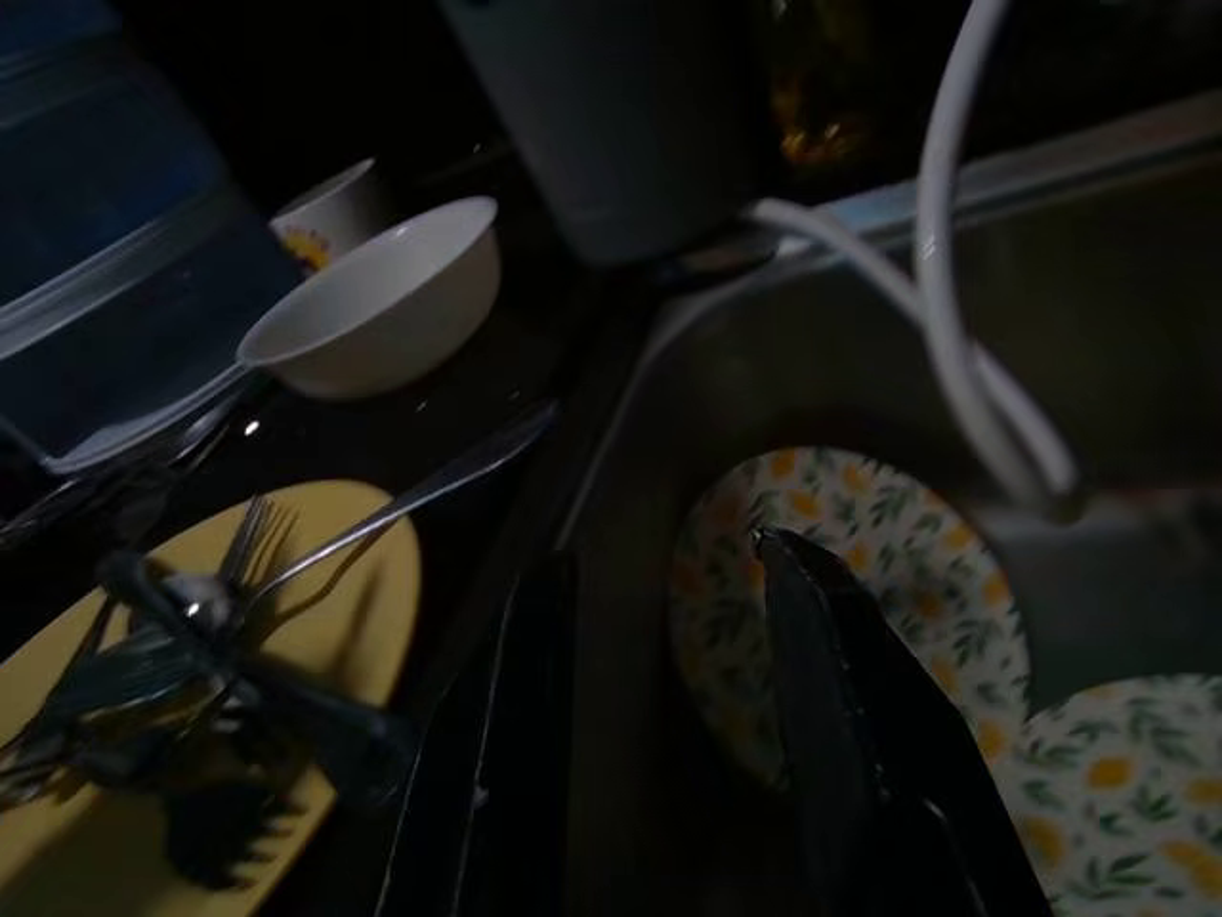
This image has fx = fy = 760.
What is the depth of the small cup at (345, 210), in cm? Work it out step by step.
Real span ~ 7.4 cm
Edges: (287, 247), (381, 188)
Span in pixels = sqrt((381 - 287)**2 + (247 - 188)**2) = 111 px
Depth = focal length * real span / span in pixels = 760 * 7.4 / 111 = 50.7 cm
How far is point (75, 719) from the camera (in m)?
0.239
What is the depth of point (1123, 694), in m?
0.326
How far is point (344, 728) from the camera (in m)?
0.182
